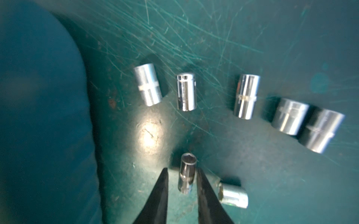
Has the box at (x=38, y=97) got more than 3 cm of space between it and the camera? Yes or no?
Yes

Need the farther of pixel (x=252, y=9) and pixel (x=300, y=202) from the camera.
Pixel (x=300, y=202)

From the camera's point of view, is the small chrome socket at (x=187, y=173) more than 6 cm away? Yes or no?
Yes

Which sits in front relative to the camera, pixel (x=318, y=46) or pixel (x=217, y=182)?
Pixel (x=318, y=46)

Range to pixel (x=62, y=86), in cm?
6.5 cm

